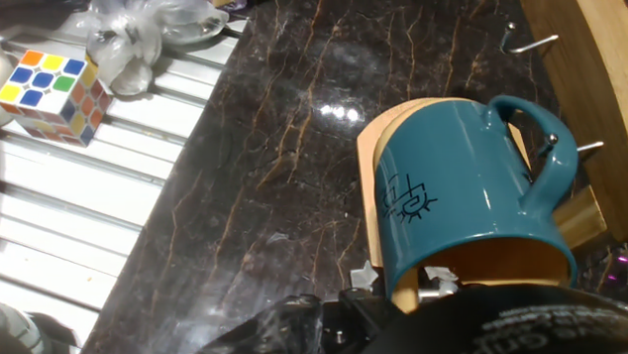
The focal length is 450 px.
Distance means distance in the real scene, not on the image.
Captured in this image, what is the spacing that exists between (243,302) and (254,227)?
62 mm

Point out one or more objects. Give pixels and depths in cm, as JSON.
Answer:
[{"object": "teal-blue cup", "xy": [464, 197], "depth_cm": 19.0}]

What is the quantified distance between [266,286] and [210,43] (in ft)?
0.840

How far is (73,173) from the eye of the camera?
39.7cm

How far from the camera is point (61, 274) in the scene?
0.360 metres

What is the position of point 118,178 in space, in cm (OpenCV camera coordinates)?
(-17.1, 0.2, 39.6)

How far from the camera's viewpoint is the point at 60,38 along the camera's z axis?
1.482 feet

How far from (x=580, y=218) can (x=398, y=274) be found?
0.084 metres

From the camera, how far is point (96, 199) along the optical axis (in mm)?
387

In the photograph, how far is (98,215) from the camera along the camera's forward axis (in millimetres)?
381

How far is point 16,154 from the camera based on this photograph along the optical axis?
1.325 feet

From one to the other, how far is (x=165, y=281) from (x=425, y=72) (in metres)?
0.310

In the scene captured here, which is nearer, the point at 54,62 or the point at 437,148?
the point at 437,148

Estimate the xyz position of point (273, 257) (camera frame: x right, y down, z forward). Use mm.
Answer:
(-33, 66, 367)

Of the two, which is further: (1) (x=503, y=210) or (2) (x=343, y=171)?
(2) (x=343, y=171)

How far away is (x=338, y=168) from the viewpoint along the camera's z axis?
0.403 metres

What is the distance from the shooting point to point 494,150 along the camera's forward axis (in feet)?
0.684

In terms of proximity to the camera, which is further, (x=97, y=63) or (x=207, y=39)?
(x=207, y=39)
